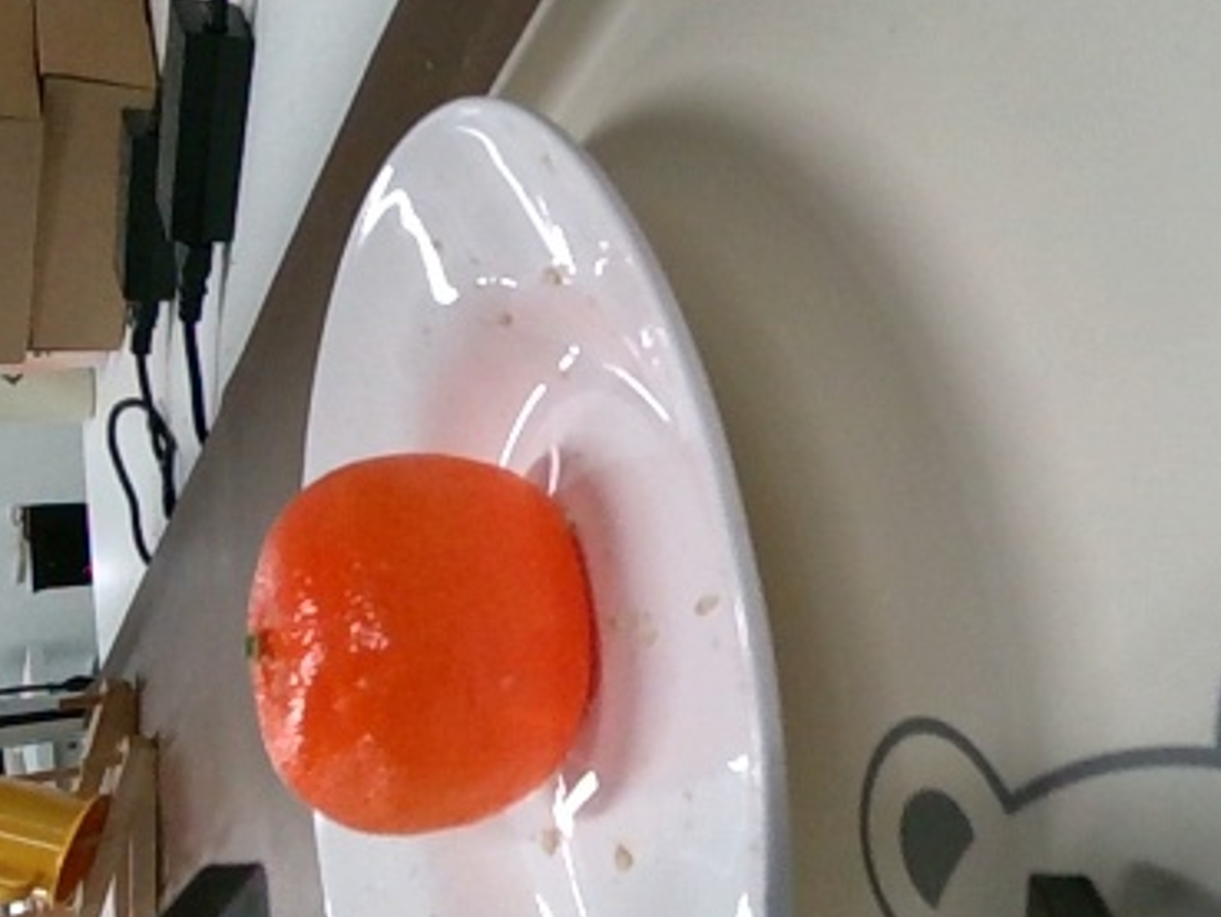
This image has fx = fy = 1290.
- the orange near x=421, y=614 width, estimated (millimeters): 65
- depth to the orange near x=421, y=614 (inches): 9.0
